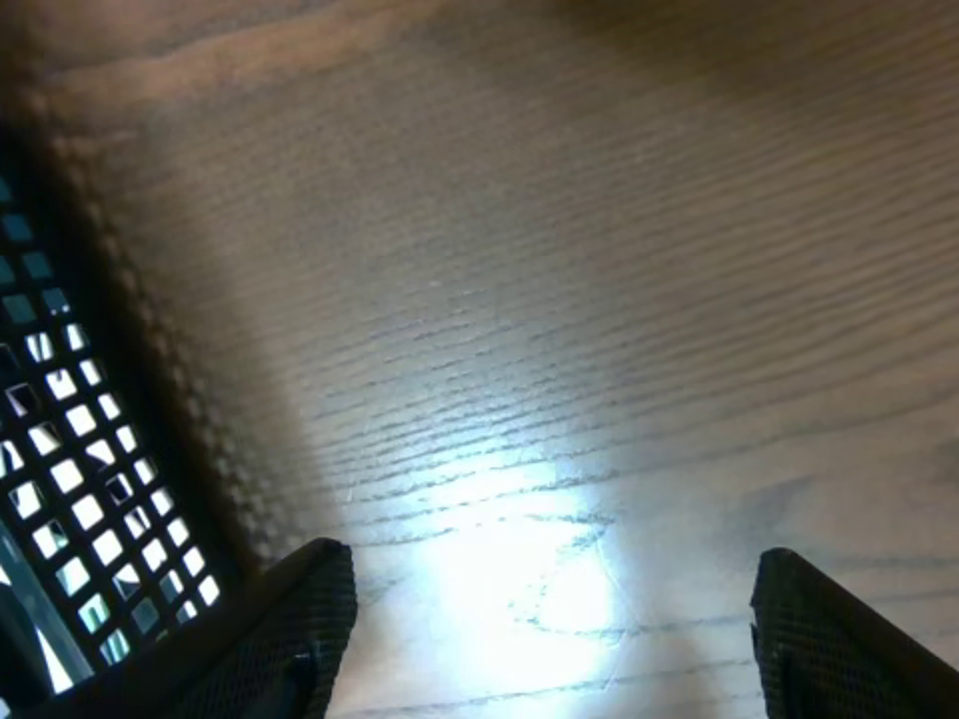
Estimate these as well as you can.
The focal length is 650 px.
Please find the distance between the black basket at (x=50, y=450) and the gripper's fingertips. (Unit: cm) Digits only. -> 16.6
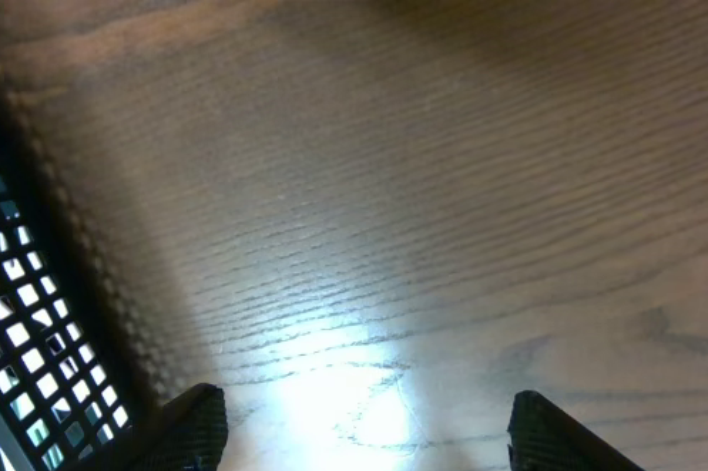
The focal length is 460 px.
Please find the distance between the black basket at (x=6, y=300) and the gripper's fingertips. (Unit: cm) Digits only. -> 17.0
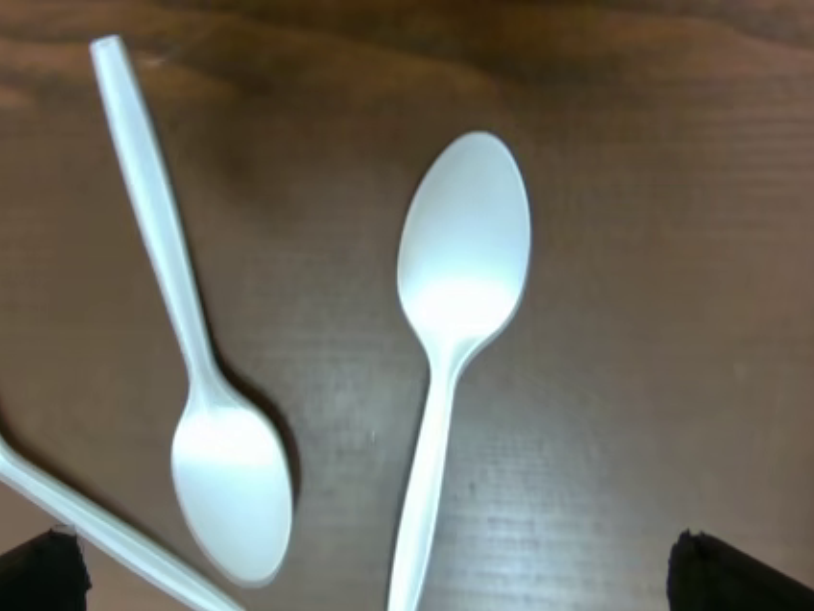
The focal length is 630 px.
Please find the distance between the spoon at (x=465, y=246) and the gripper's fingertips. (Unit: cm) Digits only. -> 10.7
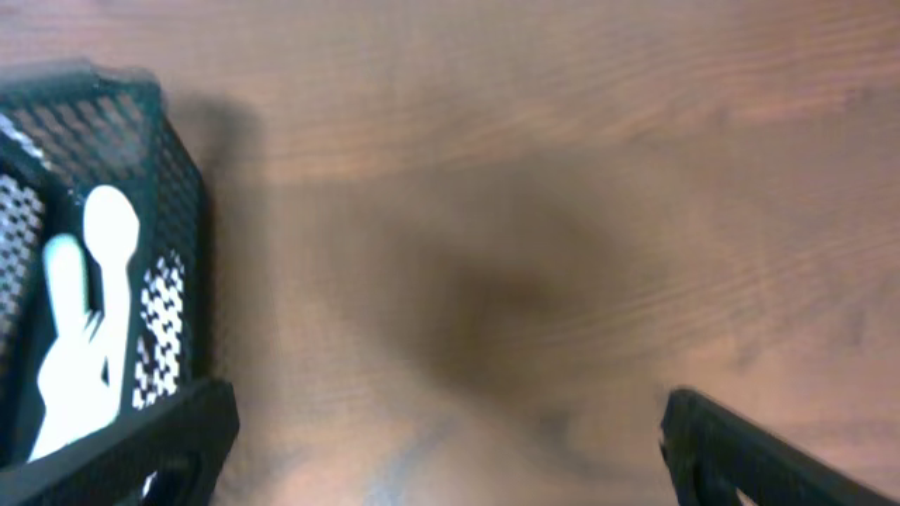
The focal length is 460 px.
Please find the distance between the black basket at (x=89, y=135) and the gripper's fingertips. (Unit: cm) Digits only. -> 32.0
